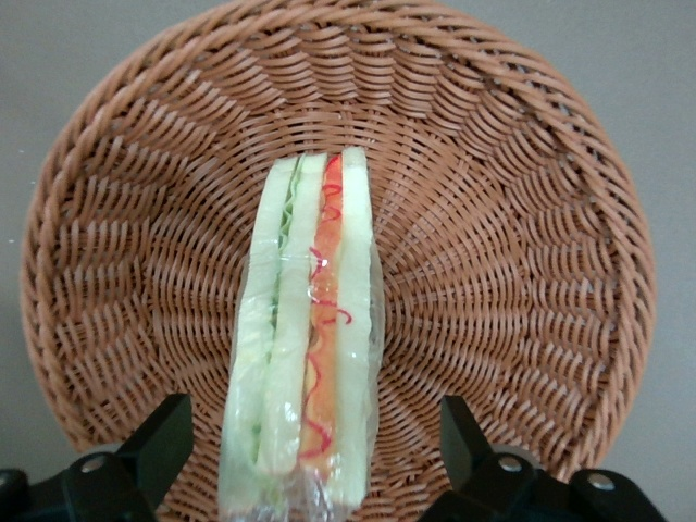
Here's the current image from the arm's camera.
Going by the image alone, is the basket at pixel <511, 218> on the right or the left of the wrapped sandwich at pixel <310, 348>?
right

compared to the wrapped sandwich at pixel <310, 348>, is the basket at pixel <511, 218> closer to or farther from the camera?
farther

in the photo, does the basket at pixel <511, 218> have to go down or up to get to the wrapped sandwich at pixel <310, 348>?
down

